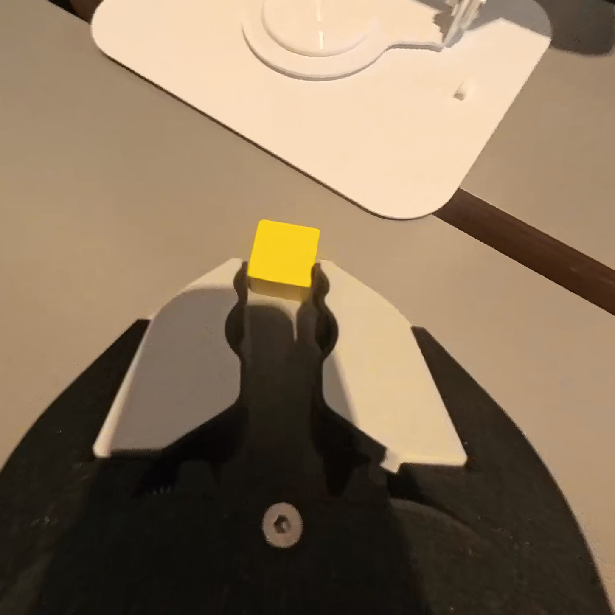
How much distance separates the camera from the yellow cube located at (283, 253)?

~13.2 cm

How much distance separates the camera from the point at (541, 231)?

~17.0 cm

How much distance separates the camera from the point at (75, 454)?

~5.9 cm

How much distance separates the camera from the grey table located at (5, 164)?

~16.0 cm

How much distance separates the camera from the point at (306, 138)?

~17.0 cm

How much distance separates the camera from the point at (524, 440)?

~7.0 cm

